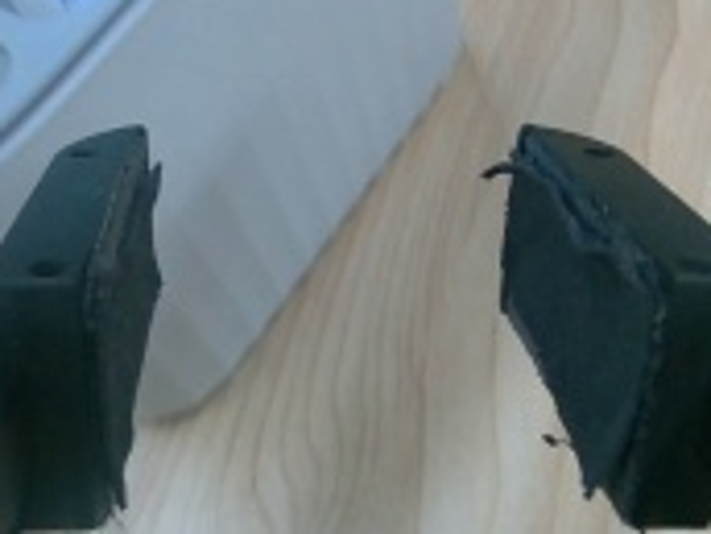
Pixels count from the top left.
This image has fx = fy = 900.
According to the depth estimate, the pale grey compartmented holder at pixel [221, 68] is 159 millimeters from the camera.
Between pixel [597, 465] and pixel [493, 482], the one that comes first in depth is pixel [597, 465].
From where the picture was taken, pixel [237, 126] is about 173 millimeters away.
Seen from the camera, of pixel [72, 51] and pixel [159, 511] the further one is pixel [159, 511].
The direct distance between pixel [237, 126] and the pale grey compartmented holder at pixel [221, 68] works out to 16 millimeters.
